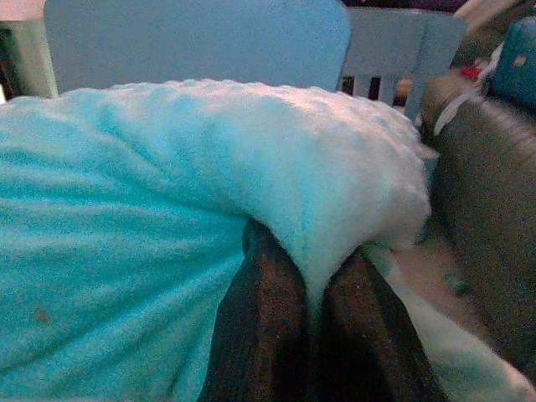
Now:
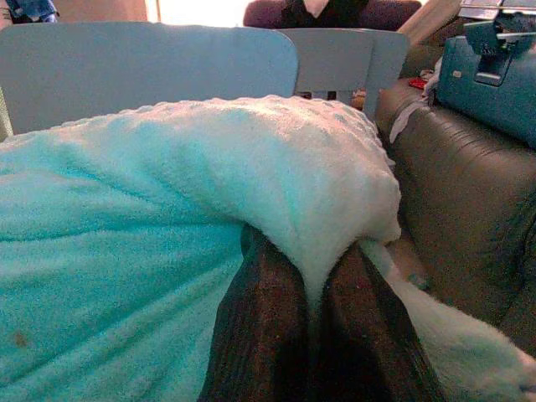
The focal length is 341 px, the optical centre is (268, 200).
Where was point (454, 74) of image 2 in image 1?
[516, 62]
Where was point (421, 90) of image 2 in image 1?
[475, 79]
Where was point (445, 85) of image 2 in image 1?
[504, 74]
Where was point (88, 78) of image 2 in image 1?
[136, 46]
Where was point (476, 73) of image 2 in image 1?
out of view
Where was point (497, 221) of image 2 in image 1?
out of view
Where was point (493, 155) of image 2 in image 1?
out of view
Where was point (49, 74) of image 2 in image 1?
[100, 40]
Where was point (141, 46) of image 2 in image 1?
[189, 14]
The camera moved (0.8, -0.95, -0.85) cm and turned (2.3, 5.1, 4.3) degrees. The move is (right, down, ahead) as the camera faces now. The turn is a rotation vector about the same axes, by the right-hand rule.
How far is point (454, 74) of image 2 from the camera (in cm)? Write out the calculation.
In image 1: (516, 62)
Lens distortion: small
With the camera's turn undone = (516, 62) rotated by (-2.3, -5.1, -4.3) degrees = (459, 69)
Disparity in x = 459 - 454 = 5 px, too small to triangulate
Estimated depth ~ 92.2 cm
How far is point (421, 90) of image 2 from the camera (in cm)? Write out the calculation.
In image 1: (475, 79)
Lens distortion: small
With the camera's turn undone = (475, 79) rotated by (-2.3, -5.1, -4.3) degrees = (425, 86)
Disparity in x = 425 - 421 = 4 px, too small to triangulate
Estimated depth ~ 126.1 cm
